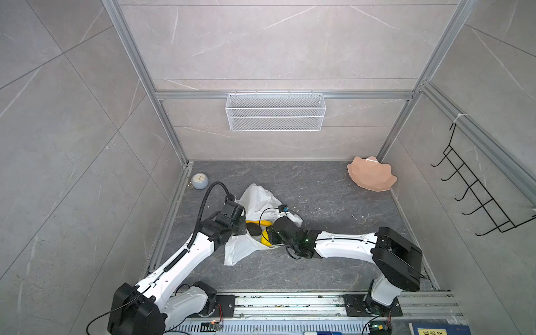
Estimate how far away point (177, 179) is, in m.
1.209
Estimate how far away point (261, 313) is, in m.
0.742
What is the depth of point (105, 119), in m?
0.700
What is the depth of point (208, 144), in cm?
116.5
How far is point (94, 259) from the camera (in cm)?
64.8
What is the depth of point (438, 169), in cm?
84.0
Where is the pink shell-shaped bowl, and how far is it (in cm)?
(372, 175), 114.1 cm
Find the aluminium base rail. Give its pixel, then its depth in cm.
(265, 306), 76.1 cm
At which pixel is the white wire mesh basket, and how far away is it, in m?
(309, 114), 0.896 m
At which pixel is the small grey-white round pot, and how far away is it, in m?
(198, 180), 1.081 m
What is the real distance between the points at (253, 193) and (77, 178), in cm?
56.6
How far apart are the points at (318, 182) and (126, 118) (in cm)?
92.1
